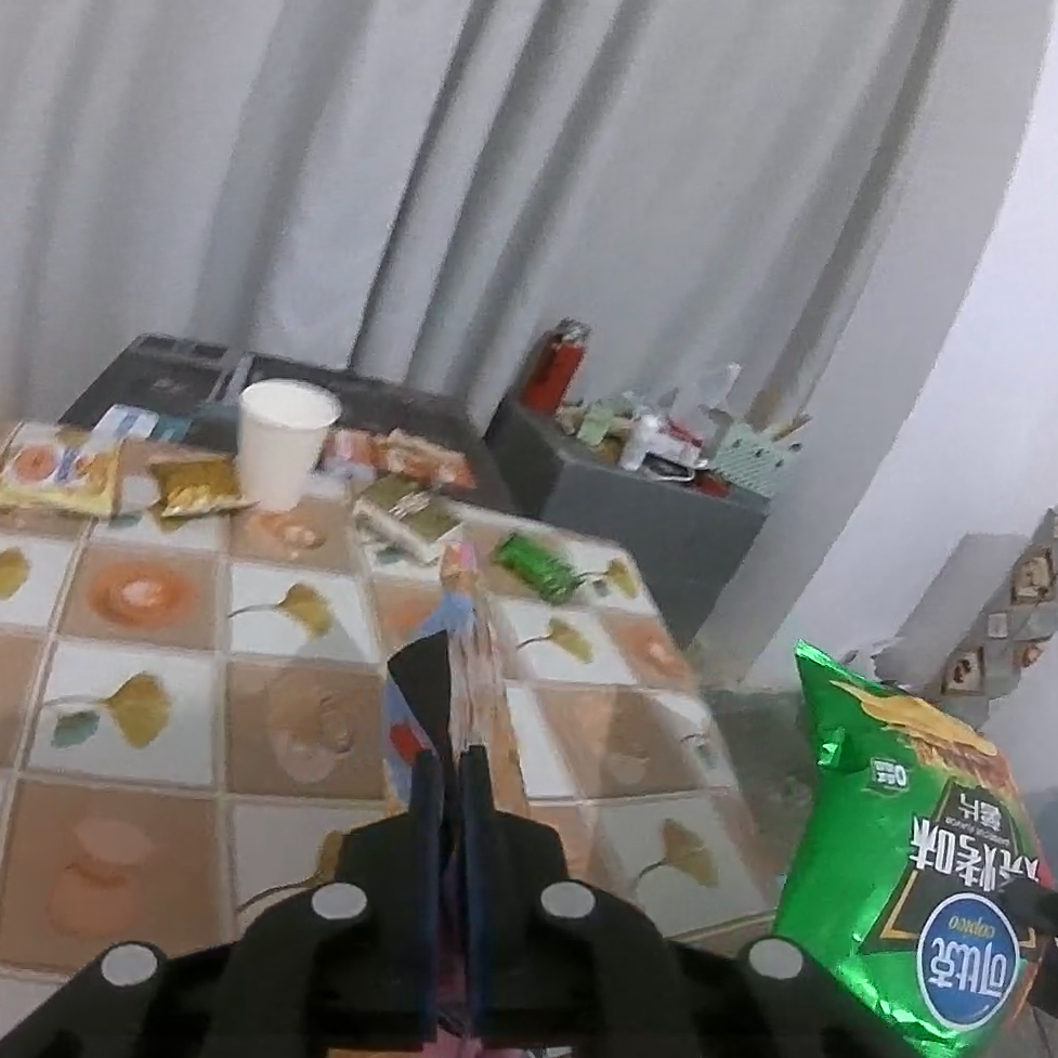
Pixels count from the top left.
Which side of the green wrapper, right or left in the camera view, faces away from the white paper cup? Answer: right
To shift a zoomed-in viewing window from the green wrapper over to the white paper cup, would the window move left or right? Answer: left
